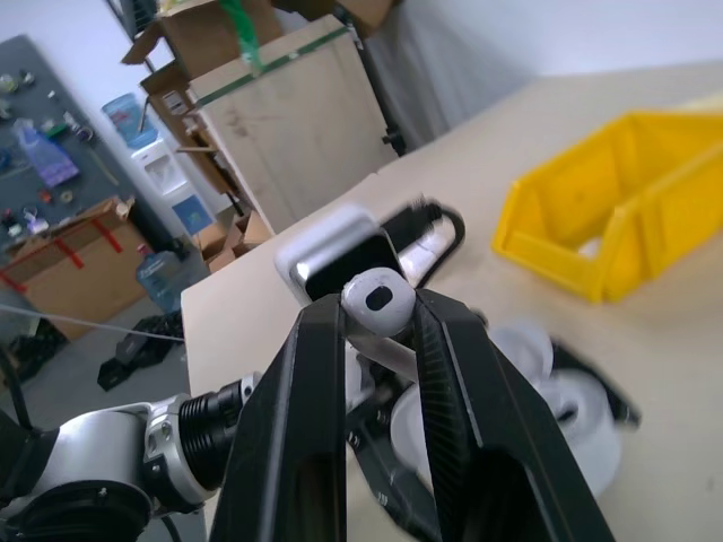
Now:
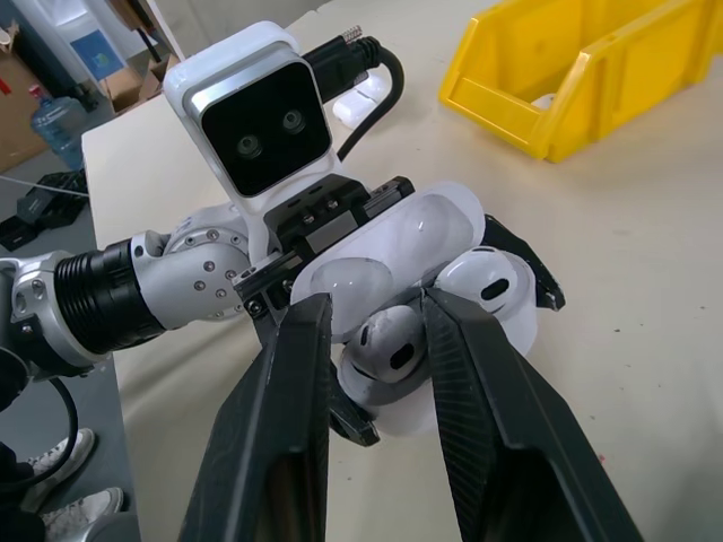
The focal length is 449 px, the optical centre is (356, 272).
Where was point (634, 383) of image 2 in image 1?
out of view
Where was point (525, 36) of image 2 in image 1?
[566, 190]
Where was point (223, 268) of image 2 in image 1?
hidden
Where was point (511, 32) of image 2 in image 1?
[552, 188]
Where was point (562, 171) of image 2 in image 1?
[619, 310]
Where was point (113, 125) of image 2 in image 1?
[211, 280]
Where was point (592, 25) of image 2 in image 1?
[627, 174]
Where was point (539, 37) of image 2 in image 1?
[579, 190]
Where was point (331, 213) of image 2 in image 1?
hidden
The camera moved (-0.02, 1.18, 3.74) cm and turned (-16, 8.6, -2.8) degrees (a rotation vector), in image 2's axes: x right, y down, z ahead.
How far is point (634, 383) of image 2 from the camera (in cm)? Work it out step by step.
Match in image 1: out of view, so can't triangulate
Estimated depth ≈ 20.2 cm
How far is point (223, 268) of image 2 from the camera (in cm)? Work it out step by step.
Match in image 1: hidden, so can't triangulate
Estimated depth ≈ 24.0 cm
